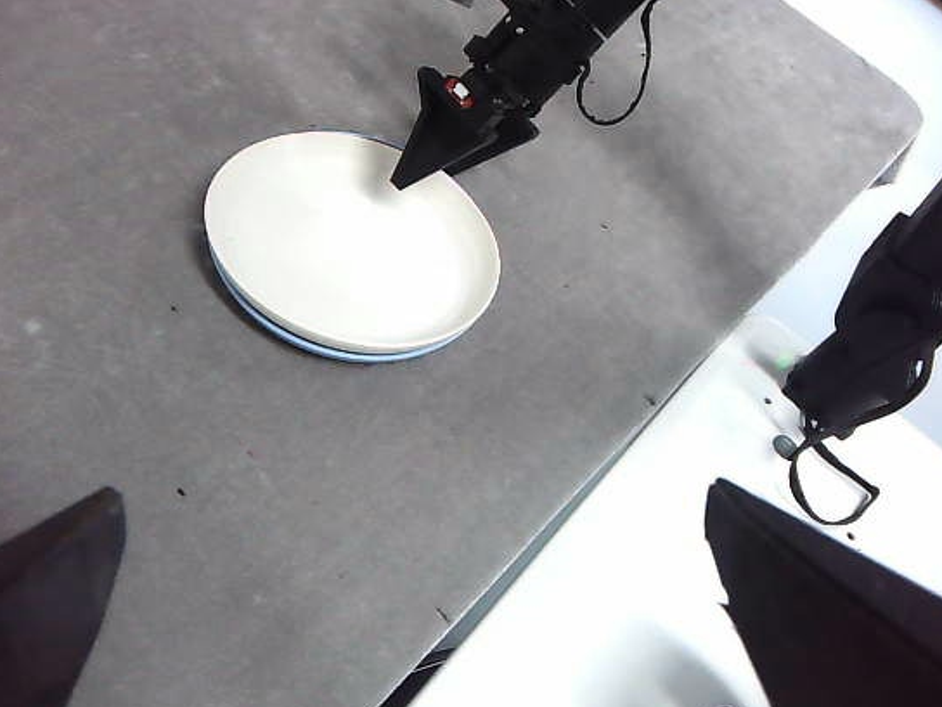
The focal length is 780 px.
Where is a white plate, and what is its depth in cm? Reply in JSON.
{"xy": [361, 264], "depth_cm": 54.4}
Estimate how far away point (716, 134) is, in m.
0.758
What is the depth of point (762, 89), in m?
0.827
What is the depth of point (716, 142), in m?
0.751
